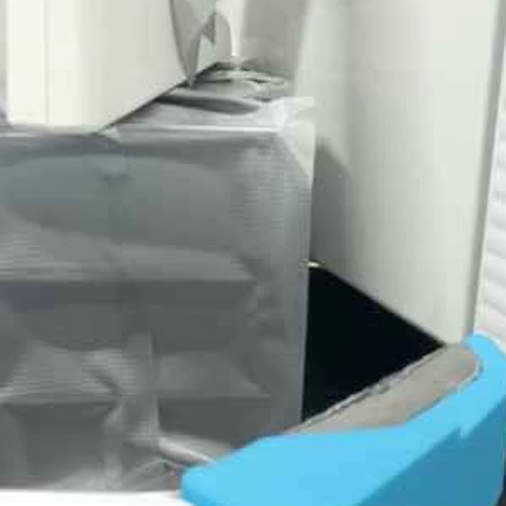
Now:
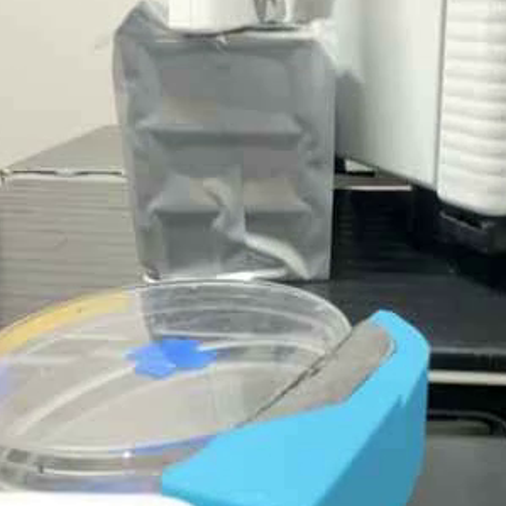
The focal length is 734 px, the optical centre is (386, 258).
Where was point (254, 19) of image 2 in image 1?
[176, 79]
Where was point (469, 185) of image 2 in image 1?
out of view
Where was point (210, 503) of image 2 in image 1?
on the gripper
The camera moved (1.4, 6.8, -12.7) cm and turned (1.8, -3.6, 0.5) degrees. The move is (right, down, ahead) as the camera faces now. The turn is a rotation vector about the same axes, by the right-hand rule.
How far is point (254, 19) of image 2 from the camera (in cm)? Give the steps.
Same point in image 1: (176, 79)
Lens distortion: small
Corrected for the turn = (176, 79) rotated by (-1.8, 3.6, -0.5) degrees = (225, 107)
Parallax in y = 107 - 19 = 88 px
Pixels from centre = 107 - 258 = -151 px
Depth = (focal length * move down - pixels from centre * move ahead) / parallax = (734 * 6.8 - (-151) * (-12.7)) / 88 = (4991.2 - 1917.7) / 88 = 3073.5 / 88 = 34.9 cm
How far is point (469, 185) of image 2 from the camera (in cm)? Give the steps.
Same point in image 1: out of view, so can't triangulate
Depth by eye ~ 31.3 cm
